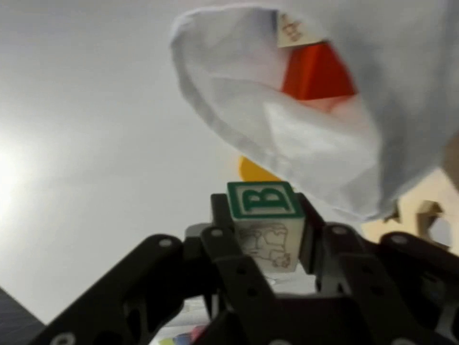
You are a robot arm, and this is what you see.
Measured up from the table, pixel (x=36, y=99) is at 0.0 inches.
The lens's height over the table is 9.0 inches.
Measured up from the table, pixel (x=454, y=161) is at 3.0 inches.
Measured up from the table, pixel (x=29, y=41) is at 0.0 inches.
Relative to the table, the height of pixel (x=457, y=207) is 4.2 inches.
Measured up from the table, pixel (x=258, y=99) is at 1.6 inches.
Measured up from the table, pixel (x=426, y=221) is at 3.6 inches.
